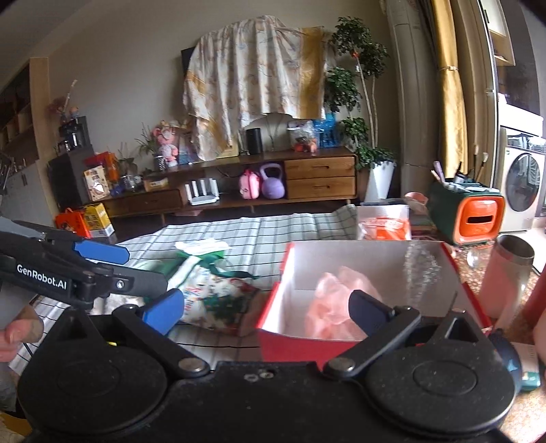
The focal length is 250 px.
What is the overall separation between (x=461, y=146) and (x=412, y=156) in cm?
41.3

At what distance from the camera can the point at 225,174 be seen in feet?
7.053

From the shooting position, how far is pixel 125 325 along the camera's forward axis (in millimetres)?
71

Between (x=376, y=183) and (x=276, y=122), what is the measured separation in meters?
0.929

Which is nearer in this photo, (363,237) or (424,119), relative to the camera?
(363,237)

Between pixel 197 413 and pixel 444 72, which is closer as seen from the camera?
pixel 197 413

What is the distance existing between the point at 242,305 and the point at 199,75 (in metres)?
1.954

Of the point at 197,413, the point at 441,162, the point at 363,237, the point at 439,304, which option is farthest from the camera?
the point at 441,162

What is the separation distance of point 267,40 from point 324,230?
170.2cm

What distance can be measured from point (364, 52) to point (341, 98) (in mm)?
420

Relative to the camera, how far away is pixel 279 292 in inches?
13.48

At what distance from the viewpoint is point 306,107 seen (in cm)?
175.7

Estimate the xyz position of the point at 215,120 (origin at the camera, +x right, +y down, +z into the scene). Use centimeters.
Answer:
(-42.1, -89.6, 186.0)

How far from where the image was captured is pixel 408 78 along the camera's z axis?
1.321m

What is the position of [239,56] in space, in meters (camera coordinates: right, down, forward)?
(-0.225, -1.347, 1.601)

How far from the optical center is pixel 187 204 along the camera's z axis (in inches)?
79.80

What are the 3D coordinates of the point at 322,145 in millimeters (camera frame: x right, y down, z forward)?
(442, -703, 1945)

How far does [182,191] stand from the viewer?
6.452 ft

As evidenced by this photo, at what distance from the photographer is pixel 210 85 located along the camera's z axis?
173.9cm

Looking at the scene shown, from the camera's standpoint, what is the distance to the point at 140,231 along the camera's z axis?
2079 millimetres

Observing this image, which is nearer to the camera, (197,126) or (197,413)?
(197,413)

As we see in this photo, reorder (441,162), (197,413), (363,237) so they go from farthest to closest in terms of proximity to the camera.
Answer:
(441,162) → (363,237) → (197,413)

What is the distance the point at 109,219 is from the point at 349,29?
2568mm
